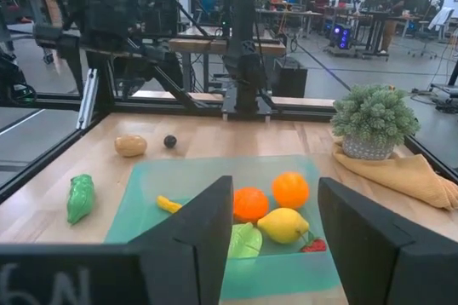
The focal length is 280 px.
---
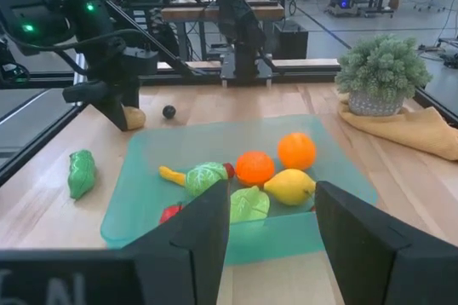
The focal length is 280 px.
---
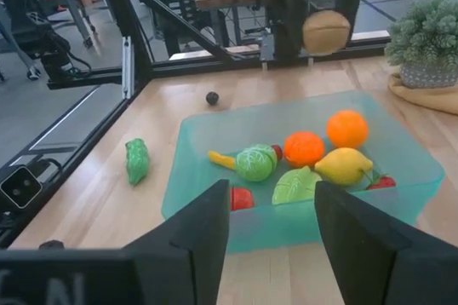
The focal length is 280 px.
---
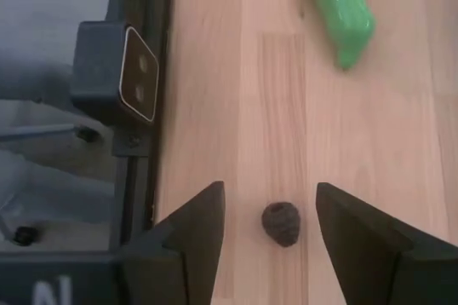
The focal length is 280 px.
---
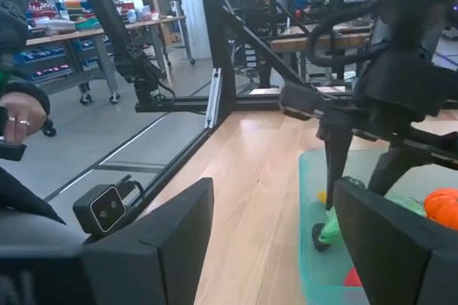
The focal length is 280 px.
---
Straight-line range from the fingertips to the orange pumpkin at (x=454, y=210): 25.1 cm.
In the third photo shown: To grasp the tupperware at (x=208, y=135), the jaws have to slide left.
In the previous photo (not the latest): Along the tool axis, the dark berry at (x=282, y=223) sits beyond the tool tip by 3.6 cm.
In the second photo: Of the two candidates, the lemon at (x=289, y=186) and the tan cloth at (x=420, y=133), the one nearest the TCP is the lemon.
